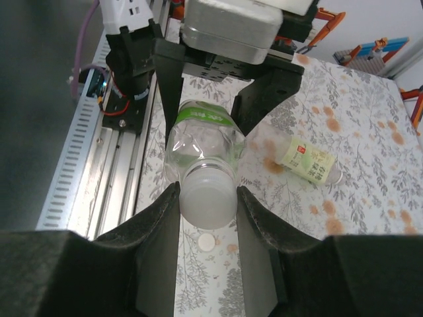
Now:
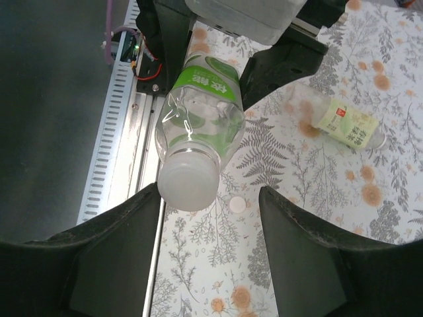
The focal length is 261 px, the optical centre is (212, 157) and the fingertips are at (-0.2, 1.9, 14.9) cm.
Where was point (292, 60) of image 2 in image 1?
[276, 82]
